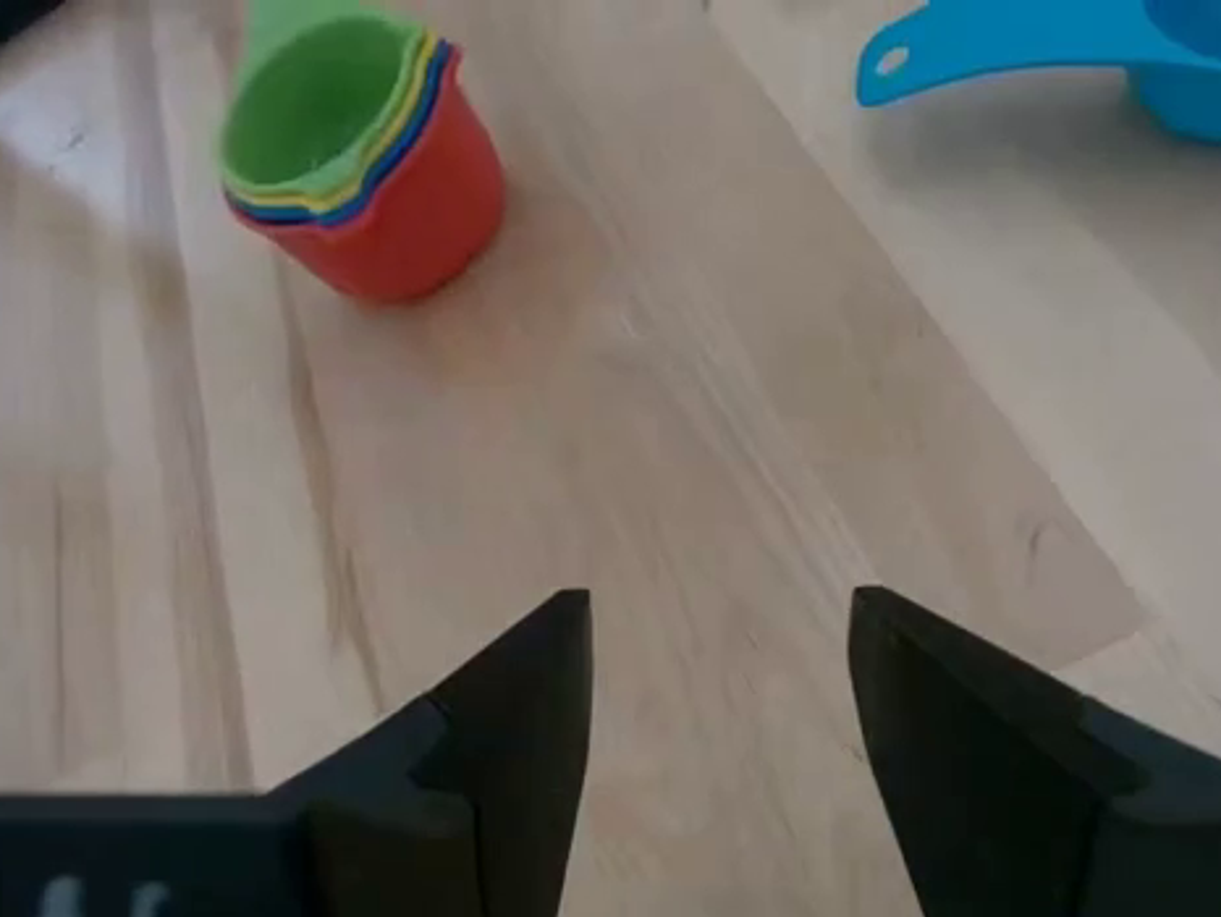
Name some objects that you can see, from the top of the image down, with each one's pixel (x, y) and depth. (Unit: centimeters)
green cup: [318, 82]; 28.0 cm
orange object: [441, 205]; 26.5 cm

